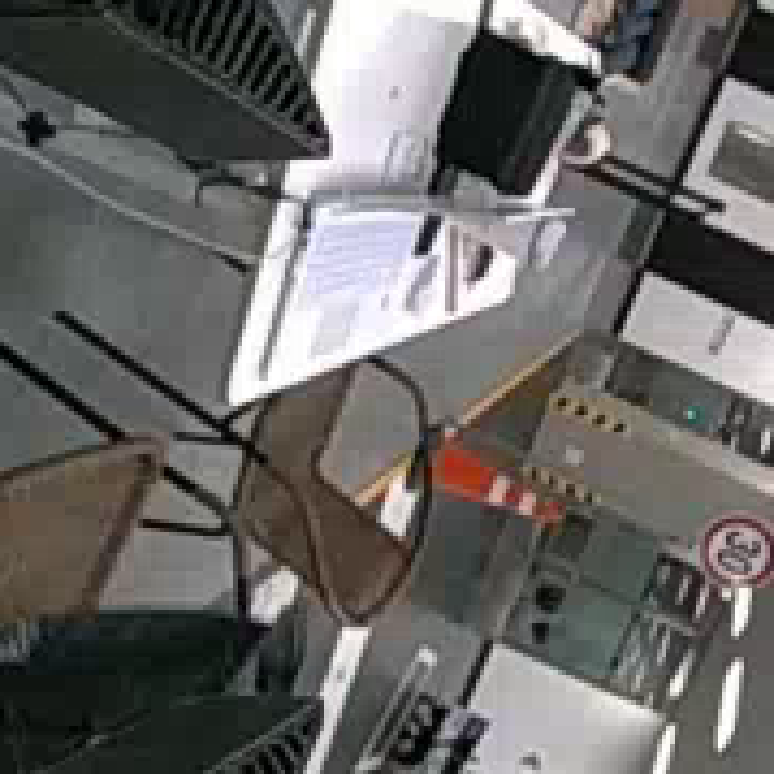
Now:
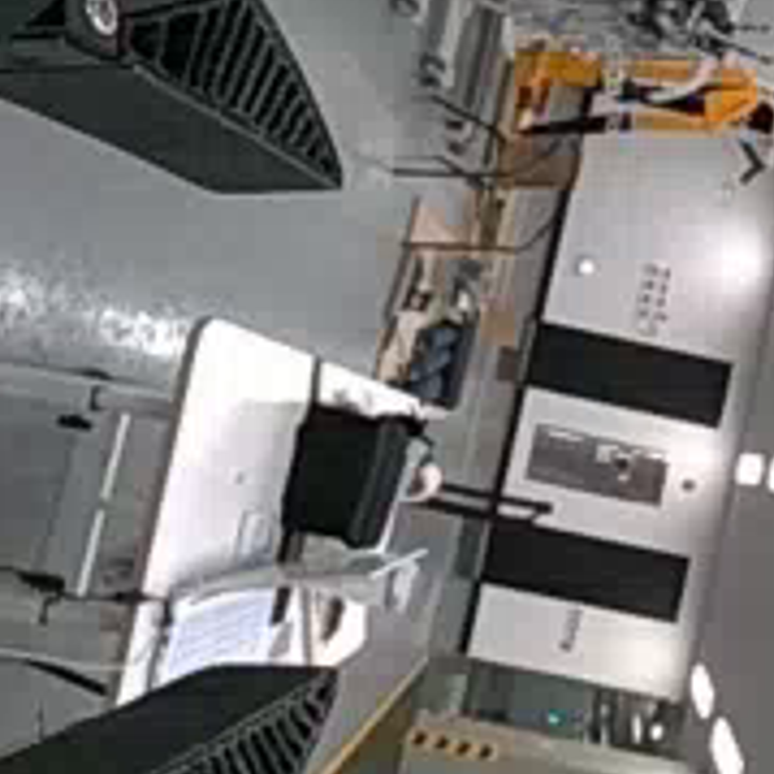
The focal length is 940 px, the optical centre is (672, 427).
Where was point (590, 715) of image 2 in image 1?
[724, 419]
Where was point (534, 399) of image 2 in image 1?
[731, 92]
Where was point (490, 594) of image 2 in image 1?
[651, 283]
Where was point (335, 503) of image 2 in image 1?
[488, 140]
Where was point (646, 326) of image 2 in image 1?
out of view
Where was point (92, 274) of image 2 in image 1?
out of view
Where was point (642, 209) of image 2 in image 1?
out of view
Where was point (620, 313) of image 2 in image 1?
out of view
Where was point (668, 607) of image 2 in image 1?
out of view
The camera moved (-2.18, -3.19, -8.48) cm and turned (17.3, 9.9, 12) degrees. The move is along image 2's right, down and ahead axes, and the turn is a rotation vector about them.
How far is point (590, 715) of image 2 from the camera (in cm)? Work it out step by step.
Match in image 1: (724, 419)
Lens distortion: small
With the camera's turn undone = (724, 419) rotated by (-17.3, -9.9, -12) degrees = (588, 717)
Parallax in x = 588 - 590 = -2 px, too small to triangulate
Estimated depth ~ 894.0 cm
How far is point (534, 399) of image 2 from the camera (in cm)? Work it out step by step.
Match in image 1: (731, 92)
Lens distortion: small
With the camera's turn undone = (731, 92) rotated by (-17.3, -9.9, -12) degrees = (531, 398)
Parallax in x = 531 - 534 = -3 px, too small to triangulate
Estimated depth ~ 858.9 cm
